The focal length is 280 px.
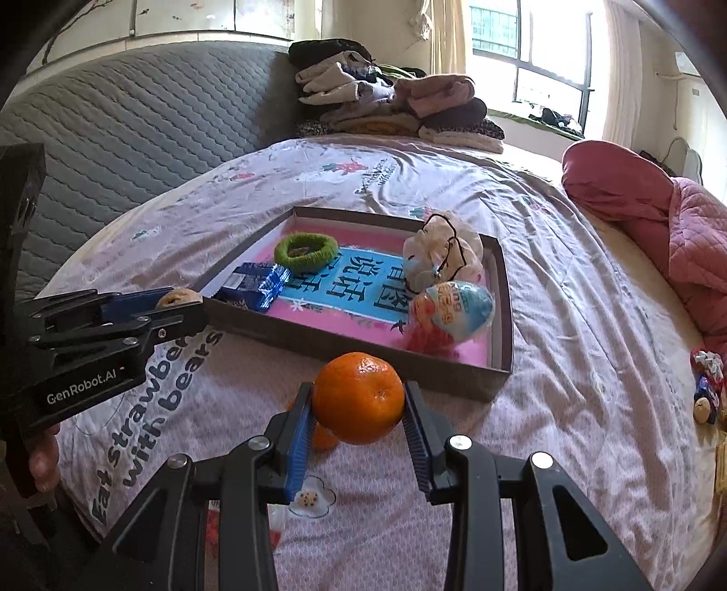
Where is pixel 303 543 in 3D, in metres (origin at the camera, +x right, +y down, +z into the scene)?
(-0.035, 0.135, 0.124)

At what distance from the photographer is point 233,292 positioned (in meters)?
0.246

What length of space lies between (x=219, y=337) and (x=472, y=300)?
223mm

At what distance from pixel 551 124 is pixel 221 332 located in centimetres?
320.0

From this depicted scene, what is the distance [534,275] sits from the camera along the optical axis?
12.42 inches

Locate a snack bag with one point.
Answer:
(213,523)

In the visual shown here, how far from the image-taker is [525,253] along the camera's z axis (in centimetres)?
35.4

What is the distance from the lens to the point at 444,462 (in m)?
0.069

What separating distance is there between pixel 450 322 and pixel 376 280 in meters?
0.124

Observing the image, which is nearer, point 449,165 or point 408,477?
point 408,477

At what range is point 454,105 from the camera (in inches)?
34.08

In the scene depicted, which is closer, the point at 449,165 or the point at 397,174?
the point at 397,174

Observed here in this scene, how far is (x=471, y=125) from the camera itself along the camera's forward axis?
92.0 centimetres

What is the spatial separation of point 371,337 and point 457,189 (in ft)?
1.448

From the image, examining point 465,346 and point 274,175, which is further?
point 274,175

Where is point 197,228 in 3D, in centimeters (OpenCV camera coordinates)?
(-28.5, -15.6, 41.0)

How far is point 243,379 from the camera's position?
207 millimetres

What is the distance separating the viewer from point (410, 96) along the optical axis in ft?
3.068
